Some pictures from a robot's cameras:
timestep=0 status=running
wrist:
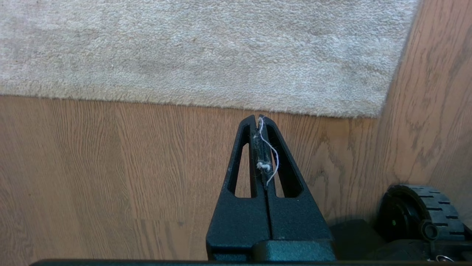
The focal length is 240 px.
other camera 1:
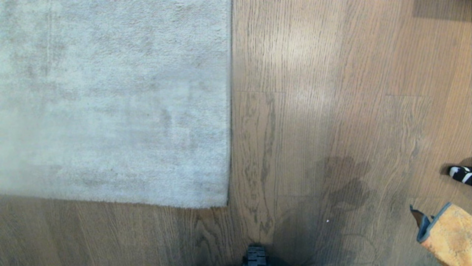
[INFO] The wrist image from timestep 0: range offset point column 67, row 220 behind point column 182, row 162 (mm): 97
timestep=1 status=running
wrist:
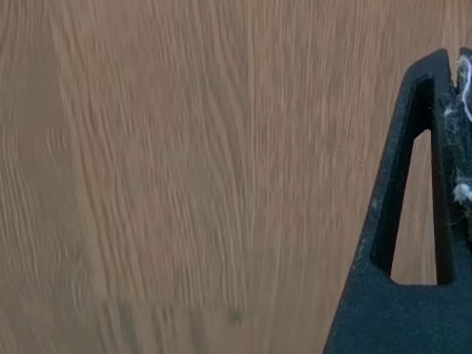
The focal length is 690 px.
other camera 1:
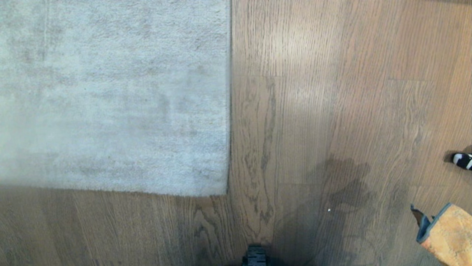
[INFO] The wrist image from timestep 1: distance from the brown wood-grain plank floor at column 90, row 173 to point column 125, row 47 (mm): 106
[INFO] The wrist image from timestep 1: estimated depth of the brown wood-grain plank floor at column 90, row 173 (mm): 530
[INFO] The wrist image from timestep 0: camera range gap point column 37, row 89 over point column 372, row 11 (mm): 67
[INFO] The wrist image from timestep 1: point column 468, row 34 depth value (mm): 410
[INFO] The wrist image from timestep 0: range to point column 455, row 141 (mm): 454
